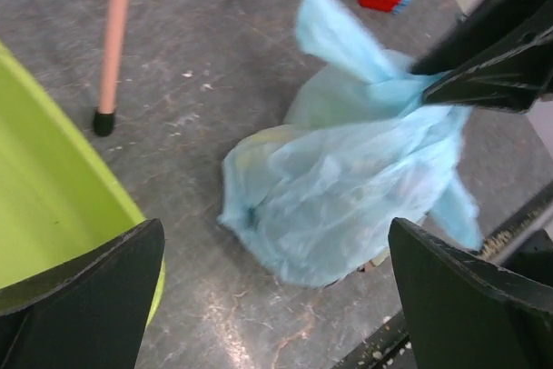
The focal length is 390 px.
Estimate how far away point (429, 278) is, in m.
0.107
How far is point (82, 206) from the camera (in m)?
0.330
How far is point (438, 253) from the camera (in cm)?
10.2
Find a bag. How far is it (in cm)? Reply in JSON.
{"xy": [347, 169], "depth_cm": 30.7}
